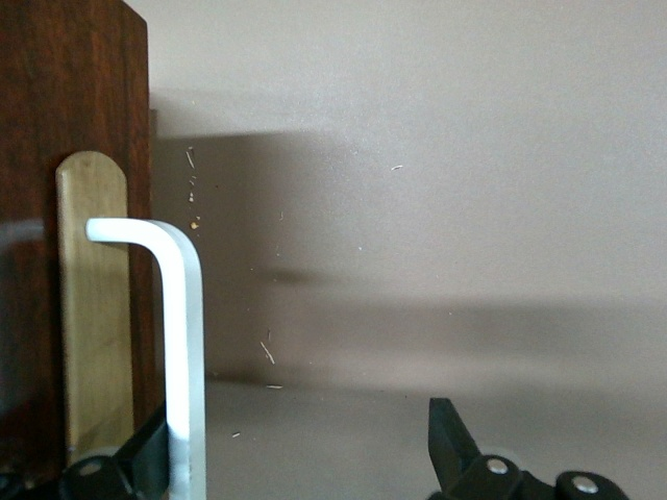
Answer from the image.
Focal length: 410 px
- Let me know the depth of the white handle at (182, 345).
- around 12.4 cm
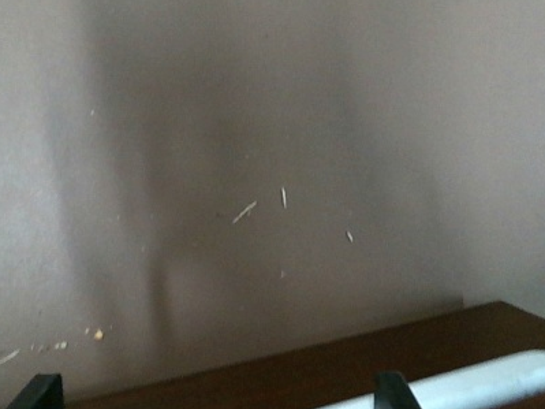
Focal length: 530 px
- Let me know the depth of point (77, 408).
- around 26.5 cm
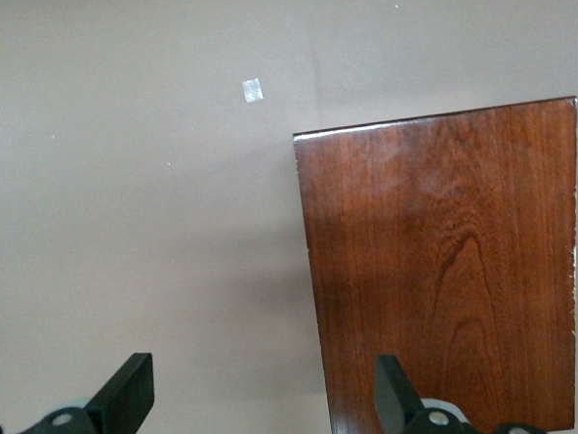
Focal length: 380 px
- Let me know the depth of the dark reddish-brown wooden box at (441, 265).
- around 36.8 cm
